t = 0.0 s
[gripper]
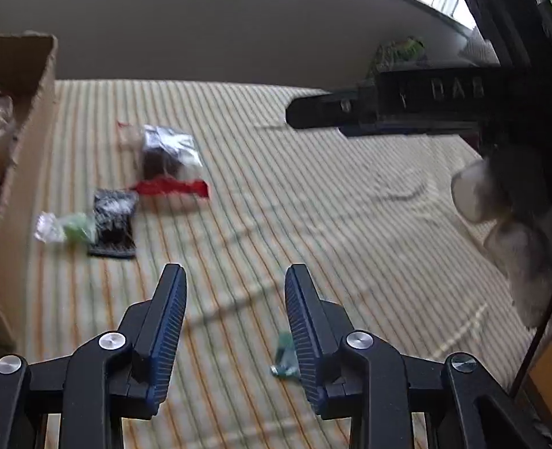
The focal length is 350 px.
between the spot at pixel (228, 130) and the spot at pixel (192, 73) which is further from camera spot at pixel (192, 73)
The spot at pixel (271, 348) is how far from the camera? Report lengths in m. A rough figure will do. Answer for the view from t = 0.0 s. 0.18
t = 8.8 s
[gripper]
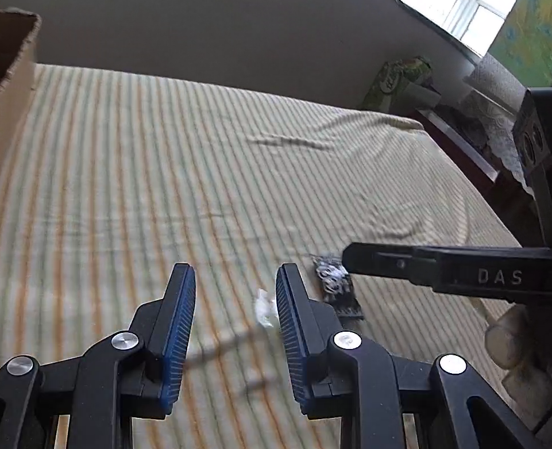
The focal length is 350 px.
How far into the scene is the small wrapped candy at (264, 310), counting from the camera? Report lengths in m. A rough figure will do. 0.20
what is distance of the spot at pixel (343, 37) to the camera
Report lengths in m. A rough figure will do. 0.82
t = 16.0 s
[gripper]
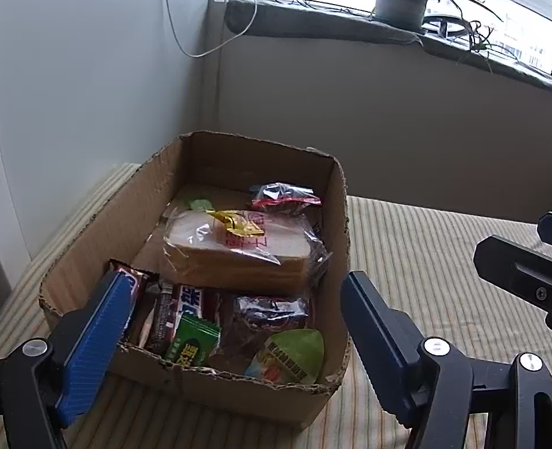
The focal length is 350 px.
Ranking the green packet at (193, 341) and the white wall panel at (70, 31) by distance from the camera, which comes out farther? white wall panel
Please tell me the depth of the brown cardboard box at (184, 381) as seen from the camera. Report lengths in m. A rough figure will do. 0.16
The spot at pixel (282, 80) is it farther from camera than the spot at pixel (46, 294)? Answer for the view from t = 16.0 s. Yes
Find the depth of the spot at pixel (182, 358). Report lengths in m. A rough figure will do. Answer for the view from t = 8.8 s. 0.08
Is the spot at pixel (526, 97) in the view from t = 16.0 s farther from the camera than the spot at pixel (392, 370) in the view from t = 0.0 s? Yes
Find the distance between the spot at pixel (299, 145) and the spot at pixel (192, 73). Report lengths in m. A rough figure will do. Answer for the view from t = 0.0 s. 0.56
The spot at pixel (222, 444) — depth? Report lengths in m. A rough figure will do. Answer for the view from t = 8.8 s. 0.13
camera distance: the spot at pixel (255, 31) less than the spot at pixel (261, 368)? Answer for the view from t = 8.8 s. No
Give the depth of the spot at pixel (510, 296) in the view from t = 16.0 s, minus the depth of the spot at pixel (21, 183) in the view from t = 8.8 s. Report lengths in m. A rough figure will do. 0.14
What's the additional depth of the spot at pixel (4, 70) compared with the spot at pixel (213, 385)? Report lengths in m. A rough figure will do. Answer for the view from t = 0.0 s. 0.07
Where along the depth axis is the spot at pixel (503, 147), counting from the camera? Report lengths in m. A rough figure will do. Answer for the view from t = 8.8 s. 1.11
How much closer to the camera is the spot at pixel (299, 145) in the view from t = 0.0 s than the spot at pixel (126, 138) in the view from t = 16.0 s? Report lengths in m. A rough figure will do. 0.09
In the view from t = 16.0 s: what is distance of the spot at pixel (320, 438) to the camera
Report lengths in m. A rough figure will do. 0.18
